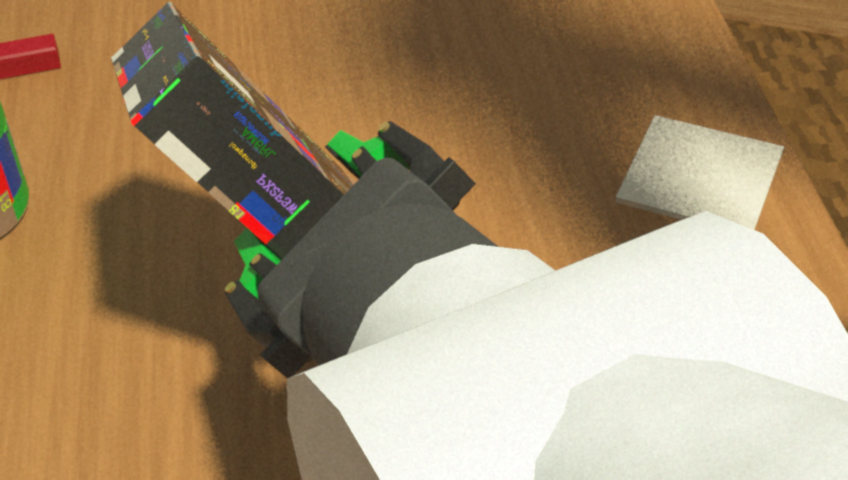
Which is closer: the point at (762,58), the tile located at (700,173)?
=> Should be the tile located at (700,173).
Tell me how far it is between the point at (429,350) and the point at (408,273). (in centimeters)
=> Best guess: 7.4cm.
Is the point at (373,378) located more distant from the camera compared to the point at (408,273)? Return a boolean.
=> false
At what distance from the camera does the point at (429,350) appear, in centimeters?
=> Looks like 30.5cm.
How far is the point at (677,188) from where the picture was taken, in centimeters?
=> 69.8cm.
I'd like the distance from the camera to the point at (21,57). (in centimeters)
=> The point at (21,57) sits about 77.9cm away.
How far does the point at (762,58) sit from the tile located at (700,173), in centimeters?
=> 140.9cm
